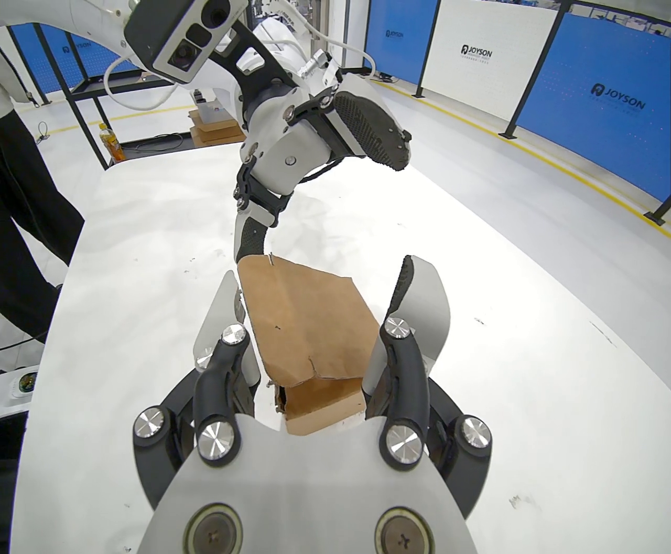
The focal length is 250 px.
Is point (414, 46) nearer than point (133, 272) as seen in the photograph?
No

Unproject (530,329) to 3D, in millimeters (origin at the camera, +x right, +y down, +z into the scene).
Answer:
(239, 61, 261)

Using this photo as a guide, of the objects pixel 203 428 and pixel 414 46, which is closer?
pixel 203 428

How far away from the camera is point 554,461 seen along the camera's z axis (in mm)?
183

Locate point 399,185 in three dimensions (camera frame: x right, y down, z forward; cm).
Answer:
(14.9, -16.0, 44.5)

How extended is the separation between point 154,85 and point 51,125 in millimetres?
2108

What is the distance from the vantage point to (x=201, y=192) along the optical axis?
0.427 meters

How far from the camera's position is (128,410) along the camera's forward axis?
0.704 ft

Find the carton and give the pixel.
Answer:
[309,325]

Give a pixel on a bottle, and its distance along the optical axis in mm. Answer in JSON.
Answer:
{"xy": [112, 142], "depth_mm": 1000}

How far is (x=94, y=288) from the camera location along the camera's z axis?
0.977 ft

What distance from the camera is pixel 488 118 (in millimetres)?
2358

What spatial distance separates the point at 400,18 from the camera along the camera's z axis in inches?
102.65

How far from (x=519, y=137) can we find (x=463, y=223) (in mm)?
2795

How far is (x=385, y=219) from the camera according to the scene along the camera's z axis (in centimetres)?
38.3

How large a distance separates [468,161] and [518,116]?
0.883 metres

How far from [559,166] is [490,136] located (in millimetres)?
660

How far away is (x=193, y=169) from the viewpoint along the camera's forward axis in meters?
0.478

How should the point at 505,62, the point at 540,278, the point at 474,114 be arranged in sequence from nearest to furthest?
the point at 540,278, the point at 505,62, the point at 474,114
